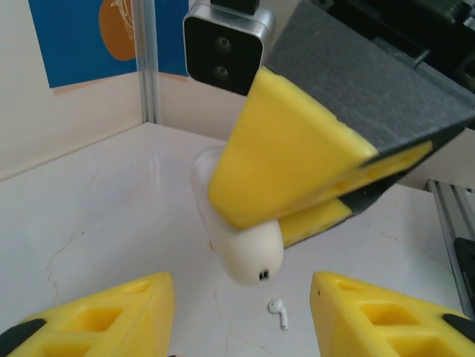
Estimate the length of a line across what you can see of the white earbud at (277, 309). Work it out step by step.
True size ~ 3.3 cm
Opposite edges: (272, 300), (287, 328)
Size in the image = sqrt((287 - 272)**2 + (328 - 300)**2) = 32 px
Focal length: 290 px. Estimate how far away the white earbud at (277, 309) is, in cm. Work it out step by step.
Depth = focal length * true size / size in the image = 290 * 3.3 / 32 = 29.9 cm
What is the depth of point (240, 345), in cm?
28.3
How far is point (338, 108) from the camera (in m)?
0.07
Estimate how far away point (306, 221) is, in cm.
12.6
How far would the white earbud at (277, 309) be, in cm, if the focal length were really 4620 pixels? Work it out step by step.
Depth = focal length * true size / size in the image = 4620 * 3.3 / 32 = 476.4 cm
